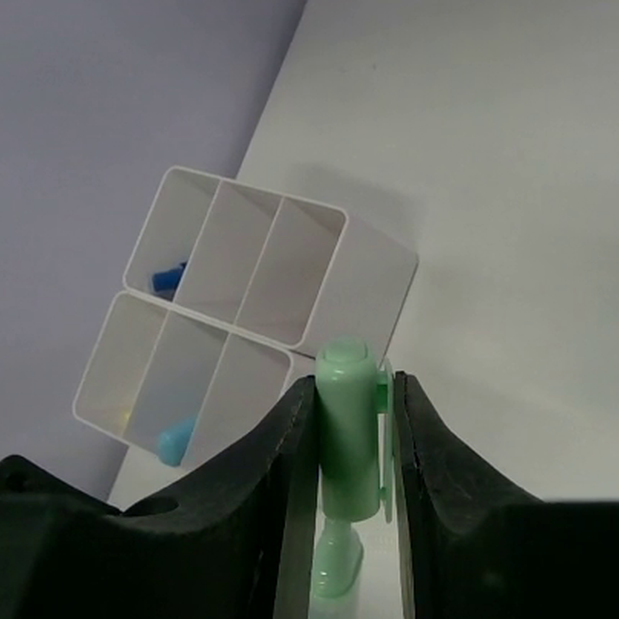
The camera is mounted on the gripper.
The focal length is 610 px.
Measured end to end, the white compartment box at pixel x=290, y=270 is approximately 19.5 cm.
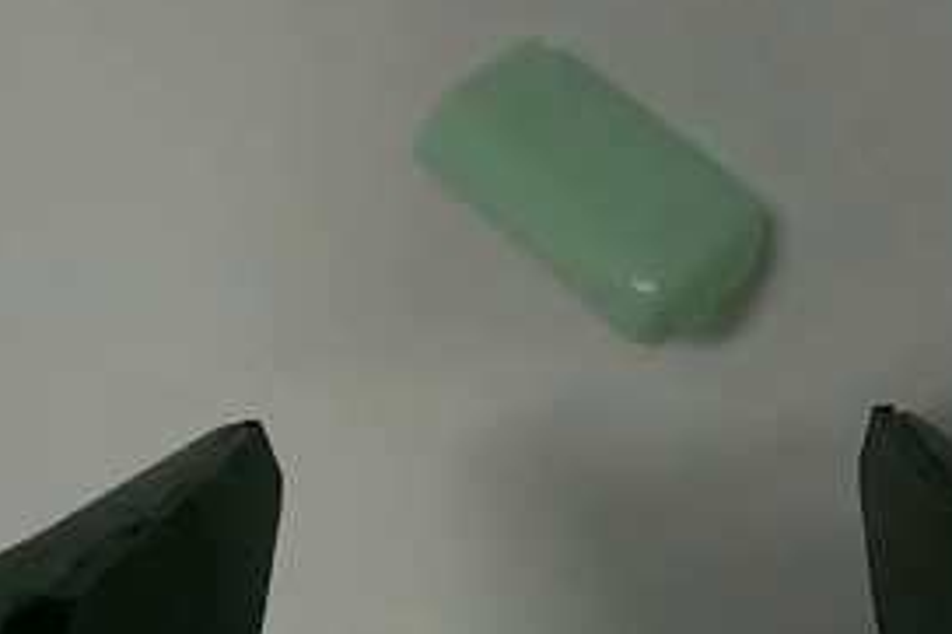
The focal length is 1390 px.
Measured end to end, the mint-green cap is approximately 4.4 cm.
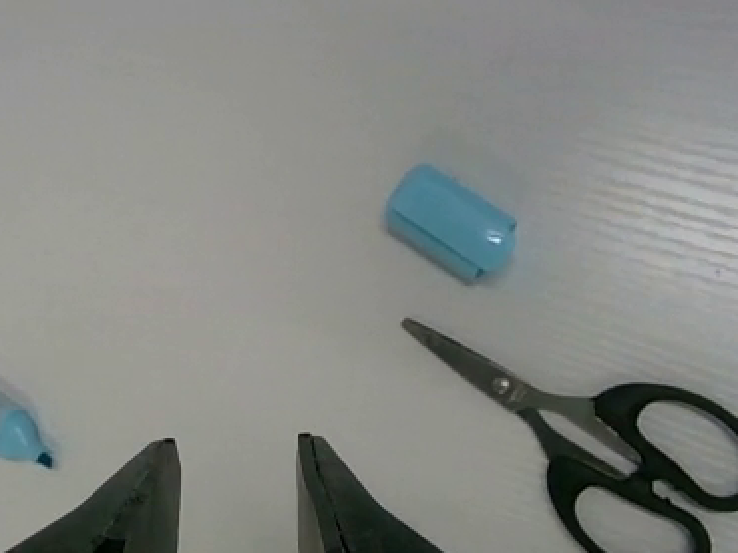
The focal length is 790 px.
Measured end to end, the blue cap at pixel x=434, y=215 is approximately 4.2 cm.
